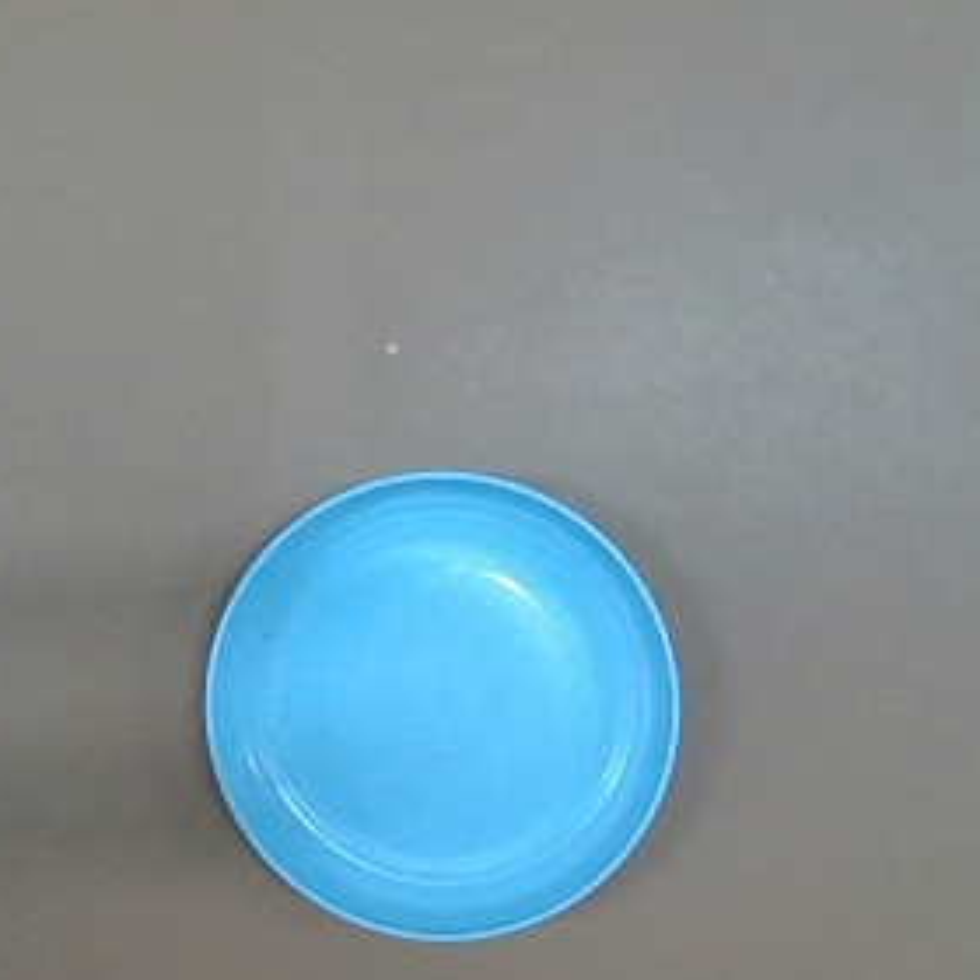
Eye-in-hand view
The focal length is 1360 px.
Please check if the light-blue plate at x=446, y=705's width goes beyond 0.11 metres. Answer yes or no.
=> Yes
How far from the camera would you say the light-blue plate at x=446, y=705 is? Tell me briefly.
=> Measured from the camera, the light-blue plate at x=446, y=705 is 0.583 metres away.
